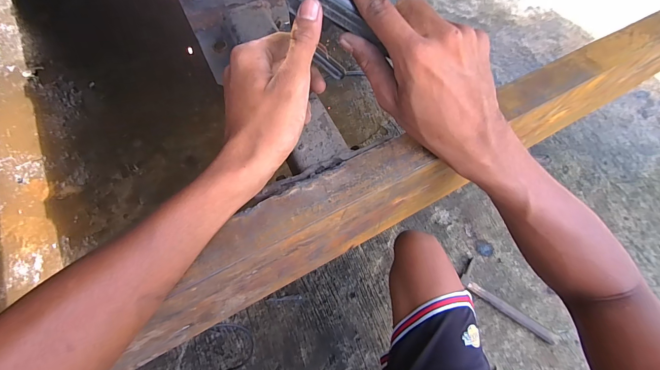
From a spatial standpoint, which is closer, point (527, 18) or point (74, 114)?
point (74, 114)

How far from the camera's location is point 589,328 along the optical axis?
0.312 m

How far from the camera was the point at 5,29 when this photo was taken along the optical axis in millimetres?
1325

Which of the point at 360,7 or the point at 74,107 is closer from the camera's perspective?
the point at 360,7

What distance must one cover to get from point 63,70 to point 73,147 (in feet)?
1.323

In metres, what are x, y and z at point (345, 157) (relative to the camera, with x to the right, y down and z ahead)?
(0.013, -0.025, 0.280)

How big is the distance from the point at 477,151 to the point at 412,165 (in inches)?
1.99

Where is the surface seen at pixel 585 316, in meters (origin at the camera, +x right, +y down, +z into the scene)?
(0.249, 0.129, 0.319)

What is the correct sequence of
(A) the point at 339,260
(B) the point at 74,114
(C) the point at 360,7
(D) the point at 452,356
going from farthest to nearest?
1. (B) the point at 74,114
2. (A) the point at 339,260
3. (D) the point at 452,356
4. (C) the point at 360,7

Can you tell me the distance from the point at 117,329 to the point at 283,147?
149mm

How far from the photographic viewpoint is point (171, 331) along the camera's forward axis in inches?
11.34

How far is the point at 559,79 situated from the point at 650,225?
3.722ft

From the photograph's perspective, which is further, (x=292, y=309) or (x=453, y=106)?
(x=292, y=309)

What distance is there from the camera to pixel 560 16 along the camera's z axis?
1.500 meters

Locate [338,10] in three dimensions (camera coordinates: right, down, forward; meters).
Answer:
(0.005, -0.129, 0.232)

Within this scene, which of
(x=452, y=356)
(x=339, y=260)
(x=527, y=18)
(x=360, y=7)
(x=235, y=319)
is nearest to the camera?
(x=360, y=7)

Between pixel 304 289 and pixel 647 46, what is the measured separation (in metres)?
0.823

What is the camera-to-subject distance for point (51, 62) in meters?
1.247

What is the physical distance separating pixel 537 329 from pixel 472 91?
3.048 ft

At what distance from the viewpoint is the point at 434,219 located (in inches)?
40.36

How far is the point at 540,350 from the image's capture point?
88.1cm

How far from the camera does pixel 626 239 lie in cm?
104.9

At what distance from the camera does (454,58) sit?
8.65 inches
